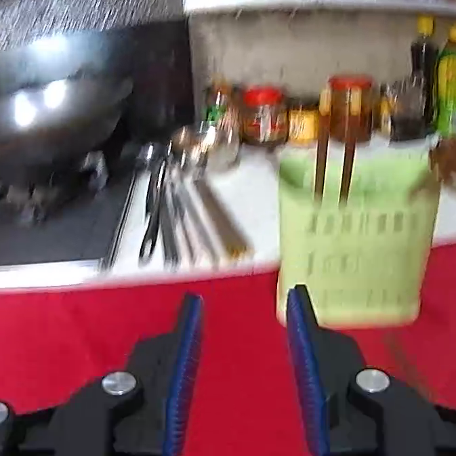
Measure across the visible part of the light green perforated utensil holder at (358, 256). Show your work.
True size ≈ 16.2 cm
Edges: (357, 325), (359, 157)
Size in the image = √((359 - 357)² + (325 - 157)²) = 168 px
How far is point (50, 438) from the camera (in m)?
0.061
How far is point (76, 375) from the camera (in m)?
0.328
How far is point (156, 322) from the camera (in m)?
0.390
